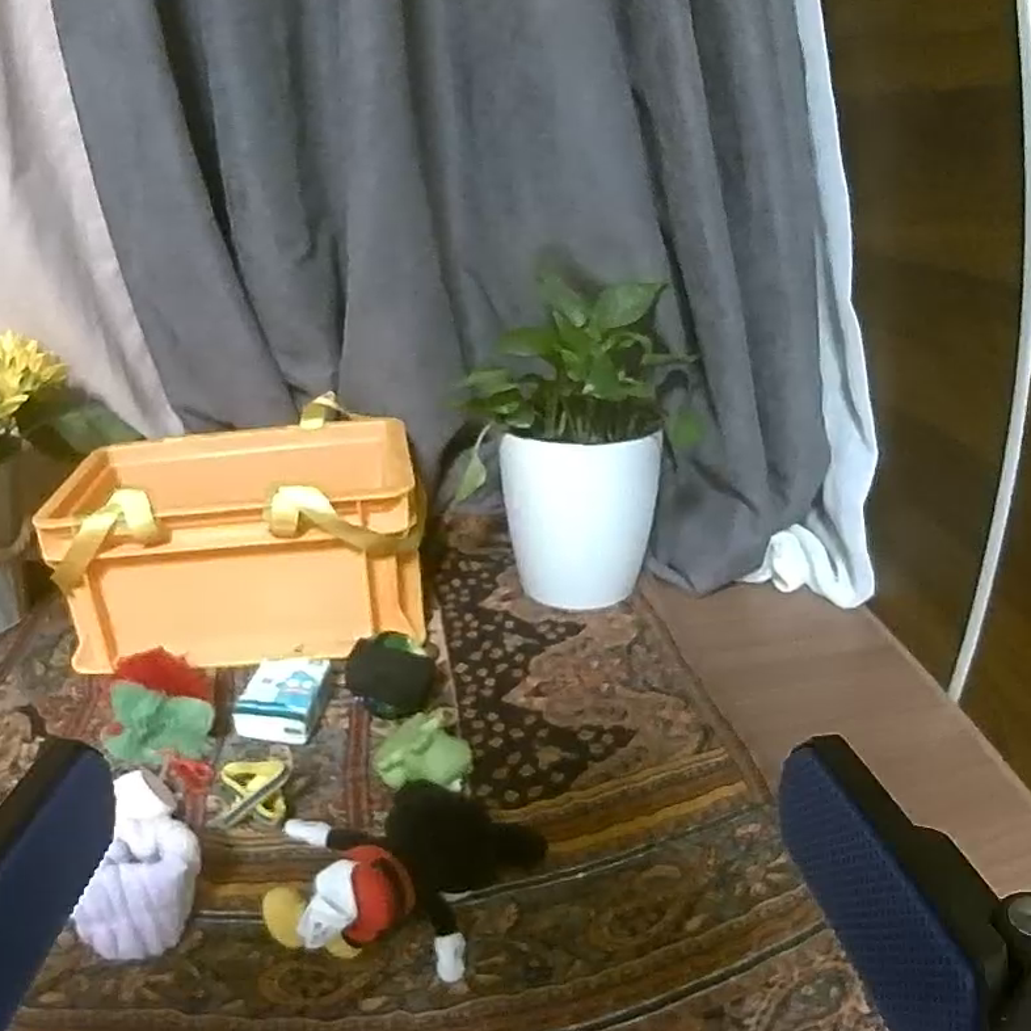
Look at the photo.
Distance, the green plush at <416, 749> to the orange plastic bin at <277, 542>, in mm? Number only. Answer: 192
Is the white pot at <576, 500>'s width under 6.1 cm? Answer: No.
